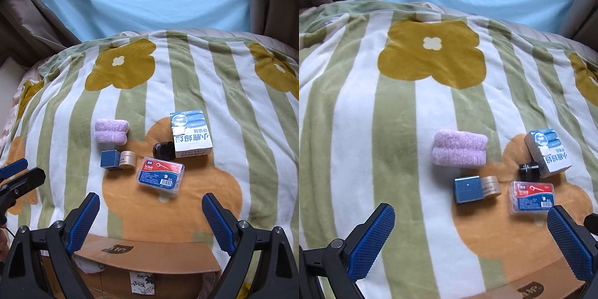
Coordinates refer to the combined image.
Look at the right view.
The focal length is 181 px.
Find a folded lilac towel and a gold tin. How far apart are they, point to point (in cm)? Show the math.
Folded lilac towel: at (460, 149), depth ≈ 27.0 cm
Gold tin: at (491, 186), depth ≈ 27.7 cm
Gap in the image plane ≈ 7.4 cm
Depth gap = 27.7 − 27.0 = 0.7 cm
Straight-line distance = √(gap in the image plane² + depth gap²) = √(7.4² + 0.7²) = 7.4 cm
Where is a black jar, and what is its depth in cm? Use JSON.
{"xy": [529, 170], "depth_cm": 30.3}
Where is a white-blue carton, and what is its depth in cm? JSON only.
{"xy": [549, 153], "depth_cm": 31.0}
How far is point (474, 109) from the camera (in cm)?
33.9
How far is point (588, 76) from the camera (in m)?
0.531
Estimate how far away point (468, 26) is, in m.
0.423
